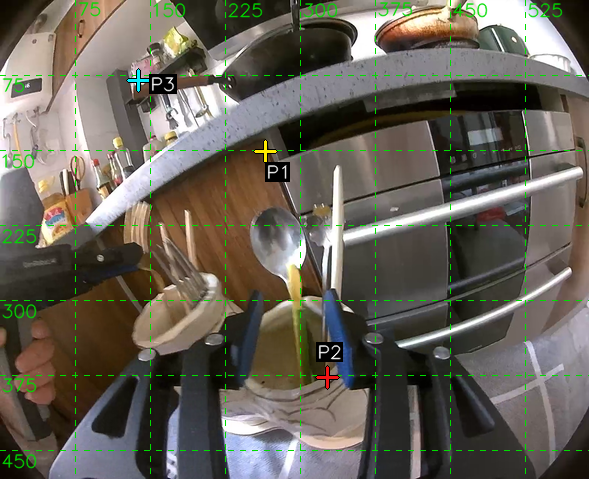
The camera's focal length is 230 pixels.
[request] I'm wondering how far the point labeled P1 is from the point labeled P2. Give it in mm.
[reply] Approximately 252 mm.
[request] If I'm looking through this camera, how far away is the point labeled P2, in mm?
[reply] Its depth is about 96 mm.
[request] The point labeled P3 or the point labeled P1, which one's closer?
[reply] Closer: the point labeled P1
